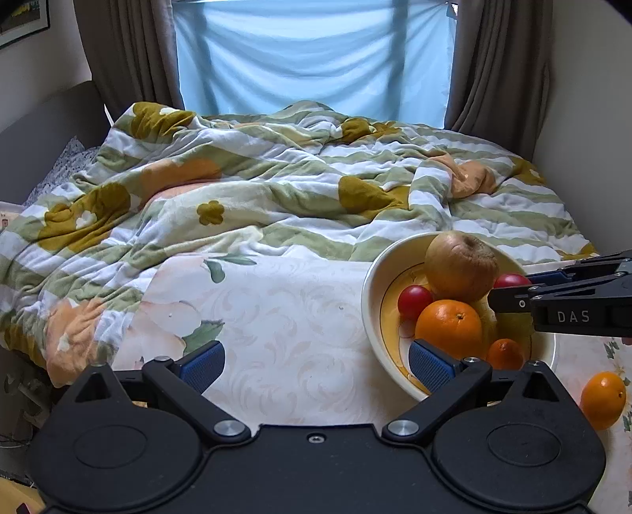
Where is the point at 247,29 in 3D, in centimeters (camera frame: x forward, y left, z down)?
(94.8, 30.7, -110.5)

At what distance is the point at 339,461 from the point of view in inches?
2.05

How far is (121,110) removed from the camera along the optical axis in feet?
3.35

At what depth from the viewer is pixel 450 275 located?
0.23m

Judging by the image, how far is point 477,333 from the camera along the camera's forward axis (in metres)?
0.20

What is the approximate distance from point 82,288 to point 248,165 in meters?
0.54

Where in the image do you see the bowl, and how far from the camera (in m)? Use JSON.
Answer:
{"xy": [371, 284], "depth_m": 0.247}

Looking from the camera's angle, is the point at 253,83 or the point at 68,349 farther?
the point at 253,83

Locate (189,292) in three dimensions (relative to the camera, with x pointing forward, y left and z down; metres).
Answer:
(0.283, 0.130, 0.017)

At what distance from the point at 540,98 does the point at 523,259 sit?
3.123 feet

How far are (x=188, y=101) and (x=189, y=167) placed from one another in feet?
2.61

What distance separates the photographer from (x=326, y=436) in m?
0.06

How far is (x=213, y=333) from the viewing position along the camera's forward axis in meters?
0.25

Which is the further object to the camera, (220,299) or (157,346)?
(220,299)

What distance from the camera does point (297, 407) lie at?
209 millimetres

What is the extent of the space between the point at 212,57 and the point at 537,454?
156.3 centimetres

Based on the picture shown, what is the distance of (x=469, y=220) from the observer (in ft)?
2.18

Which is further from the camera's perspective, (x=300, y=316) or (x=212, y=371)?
(x=300, y=316)
